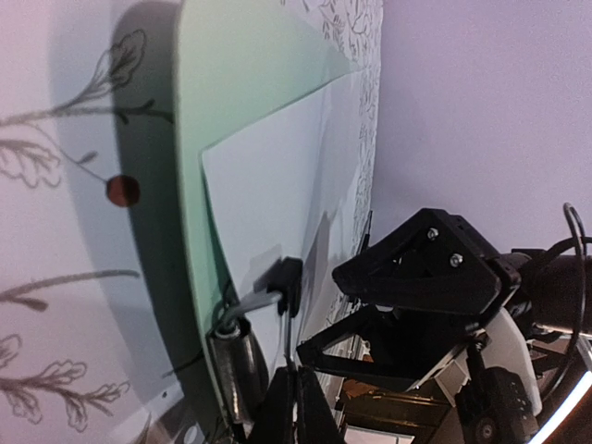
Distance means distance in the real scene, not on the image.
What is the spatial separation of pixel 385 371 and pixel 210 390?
4.85 inches

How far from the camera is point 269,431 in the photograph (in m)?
0.058

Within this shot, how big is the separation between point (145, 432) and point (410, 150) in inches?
29.37

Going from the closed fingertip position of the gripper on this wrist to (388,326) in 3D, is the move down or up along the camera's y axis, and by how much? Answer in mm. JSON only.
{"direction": "down", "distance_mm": 22}

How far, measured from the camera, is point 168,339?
2.56 inches

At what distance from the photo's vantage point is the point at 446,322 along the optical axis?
0.162 meters

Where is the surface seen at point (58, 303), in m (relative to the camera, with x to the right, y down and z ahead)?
(-0.035, 0.013, 0.037)

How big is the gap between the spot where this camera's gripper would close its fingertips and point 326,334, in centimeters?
9.3

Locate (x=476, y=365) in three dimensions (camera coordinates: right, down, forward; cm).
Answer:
(10.4, 8.4, 14.5)

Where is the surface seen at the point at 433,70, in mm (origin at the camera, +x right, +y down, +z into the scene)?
(319, -335, 621)

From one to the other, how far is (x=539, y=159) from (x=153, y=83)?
83.9 cm

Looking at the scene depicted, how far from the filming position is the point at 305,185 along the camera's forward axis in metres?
0.147

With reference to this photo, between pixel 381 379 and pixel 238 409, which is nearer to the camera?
pixel 238 409

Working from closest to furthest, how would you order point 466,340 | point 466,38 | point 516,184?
1. point 466,340
2. point 466,38
3. point 516,184

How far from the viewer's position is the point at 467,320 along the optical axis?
150 mm

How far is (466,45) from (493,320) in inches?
26.71

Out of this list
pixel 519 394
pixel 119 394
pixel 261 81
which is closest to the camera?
pixel 119 394

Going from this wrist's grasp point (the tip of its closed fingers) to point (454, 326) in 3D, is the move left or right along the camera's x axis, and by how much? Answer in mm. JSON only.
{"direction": "right", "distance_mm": 91}

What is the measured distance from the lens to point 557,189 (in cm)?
60.3

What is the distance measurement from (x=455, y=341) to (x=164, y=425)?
0.155m

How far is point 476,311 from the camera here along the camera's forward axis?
133mm

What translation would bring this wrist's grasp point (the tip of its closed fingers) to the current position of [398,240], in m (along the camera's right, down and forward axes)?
(0.053, -0.041, 0.064)

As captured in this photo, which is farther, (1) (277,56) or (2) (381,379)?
(2) (381,379)

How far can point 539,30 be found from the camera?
49.4 cm

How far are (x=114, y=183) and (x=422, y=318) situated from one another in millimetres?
187

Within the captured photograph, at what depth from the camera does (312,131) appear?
151 millimetres

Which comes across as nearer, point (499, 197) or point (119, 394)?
point (119, 394)
